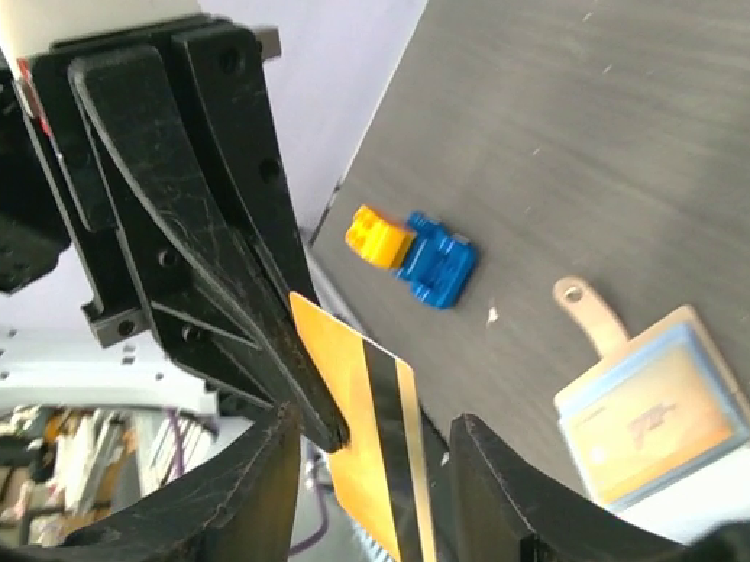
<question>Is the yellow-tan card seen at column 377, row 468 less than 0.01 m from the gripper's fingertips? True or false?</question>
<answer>False</answer>
